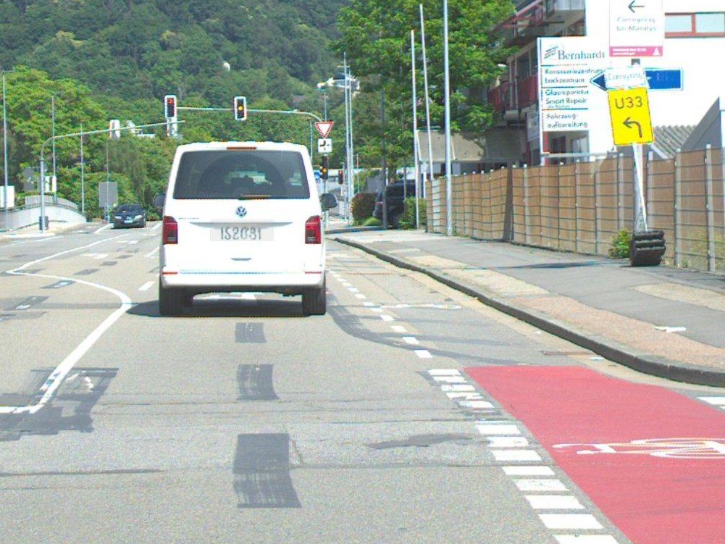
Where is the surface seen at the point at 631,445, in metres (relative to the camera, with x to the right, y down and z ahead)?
(1.53, 0.98, 14.22)

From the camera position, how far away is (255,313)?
2849 centimetres

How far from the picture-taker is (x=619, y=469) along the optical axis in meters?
13.1

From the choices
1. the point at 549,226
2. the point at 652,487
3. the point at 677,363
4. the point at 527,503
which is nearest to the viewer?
the point at 527,503

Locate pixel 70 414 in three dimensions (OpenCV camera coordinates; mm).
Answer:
(-1965, 953, 16705)

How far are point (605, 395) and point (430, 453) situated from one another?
423 centimetres

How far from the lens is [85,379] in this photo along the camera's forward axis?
1908 cm

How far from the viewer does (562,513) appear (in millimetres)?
11266

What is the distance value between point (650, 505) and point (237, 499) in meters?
1.96

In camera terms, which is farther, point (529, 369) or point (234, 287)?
point (234, 287)

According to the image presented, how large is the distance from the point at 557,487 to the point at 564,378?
6.82 meters

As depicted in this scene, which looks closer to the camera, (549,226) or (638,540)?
(638,540)

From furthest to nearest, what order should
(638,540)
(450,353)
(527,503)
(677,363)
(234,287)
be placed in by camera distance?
(234,287), (450,353), (677,363), (527,503), (638,540)

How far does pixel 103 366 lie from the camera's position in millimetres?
20444

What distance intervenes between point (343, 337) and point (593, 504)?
12856 mm

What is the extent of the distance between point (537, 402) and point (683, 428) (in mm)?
2088

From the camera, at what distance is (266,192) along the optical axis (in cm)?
2707

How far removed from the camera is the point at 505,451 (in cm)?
1390

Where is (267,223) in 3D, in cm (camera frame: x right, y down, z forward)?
(-104, -52, 2700)

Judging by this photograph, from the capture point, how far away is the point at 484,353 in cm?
2210

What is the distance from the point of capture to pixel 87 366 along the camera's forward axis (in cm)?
2040

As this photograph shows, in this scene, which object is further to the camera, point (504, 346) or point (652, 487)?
point (504, 346)

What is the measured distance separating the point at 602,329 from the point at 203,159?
5633mm
